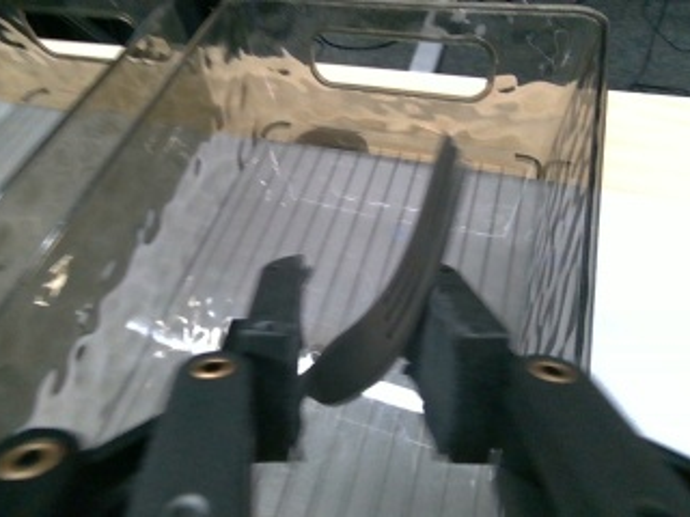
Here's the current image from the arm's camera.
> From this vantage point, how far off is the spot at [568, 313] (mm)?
Somewhere near 127 mm.
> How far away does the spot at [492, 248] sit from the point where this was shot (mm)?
214 mm.
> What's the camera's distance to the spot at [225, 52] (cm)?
About 21.3 cm from the camera.
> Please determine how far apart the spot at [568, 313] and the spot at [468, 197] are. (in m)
0.113 m or so.
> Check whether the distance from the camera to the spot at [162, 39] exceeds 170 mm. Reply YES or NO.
YES
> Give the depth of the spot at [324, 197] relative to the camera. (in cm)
Its depth is about 23.7 cm.
